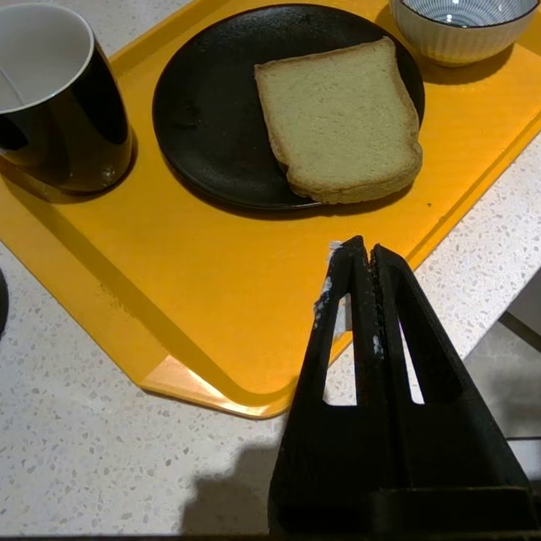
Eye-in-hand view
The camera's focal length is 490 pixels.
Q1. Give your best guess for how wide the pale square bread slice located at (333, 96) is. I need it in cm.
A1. 10.2 cm

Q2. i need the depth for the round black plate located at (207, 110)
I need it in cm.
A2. 37.2 cm

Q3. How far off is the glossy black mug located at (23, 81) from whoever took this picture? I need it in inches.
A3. 12.6 in

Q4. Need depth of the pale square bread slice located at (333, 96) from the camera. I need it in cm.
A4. 35.6 cm

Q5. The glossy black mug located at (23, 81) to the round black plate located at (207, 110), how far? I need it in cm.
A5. 12.0 cm

